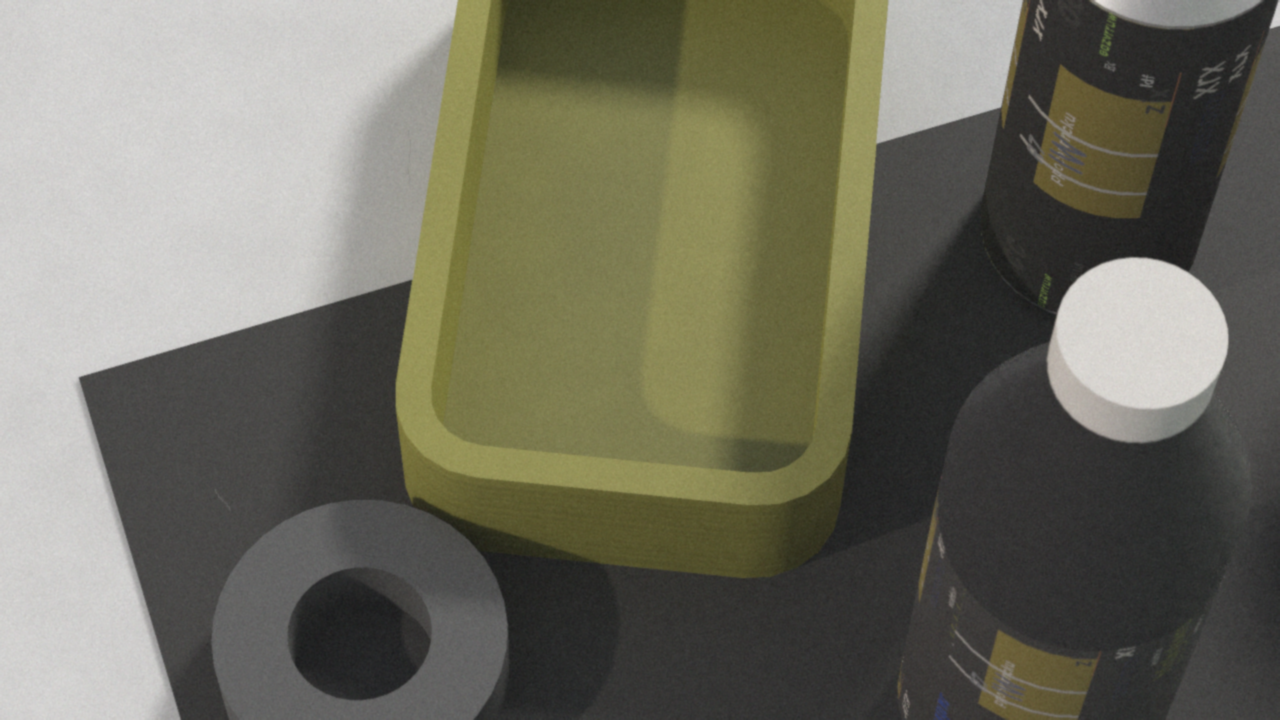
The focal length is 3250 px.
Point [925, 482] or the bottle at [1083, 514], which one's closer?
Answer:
The bottle at [1083, 514].
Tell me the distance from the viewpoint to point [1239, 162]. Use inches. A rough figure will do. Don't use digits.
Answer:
Thirty-two inches.
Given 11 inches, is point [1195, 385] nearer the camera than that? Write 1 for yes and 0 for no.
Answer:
0
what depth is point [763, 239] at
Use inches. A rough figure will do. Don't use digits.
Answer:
Thirty-one inches.
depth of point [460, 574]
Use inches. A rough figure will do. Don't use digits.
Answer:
Twenty-nine inches.
